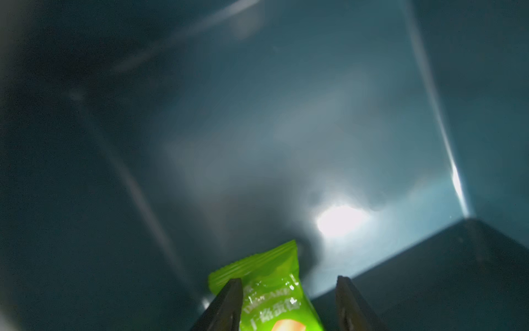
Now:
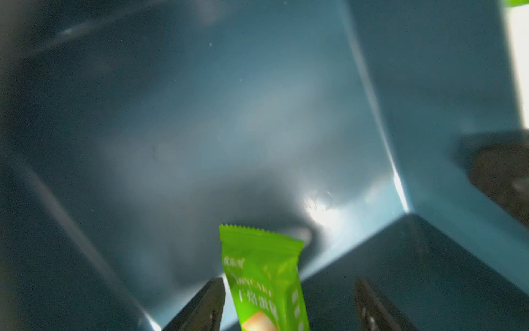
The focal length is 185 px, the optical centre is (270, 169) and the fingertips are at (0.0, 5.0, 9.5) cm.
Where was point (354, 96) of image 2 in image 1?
[413, 95]
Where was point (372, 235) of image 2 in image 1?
[419, 242]
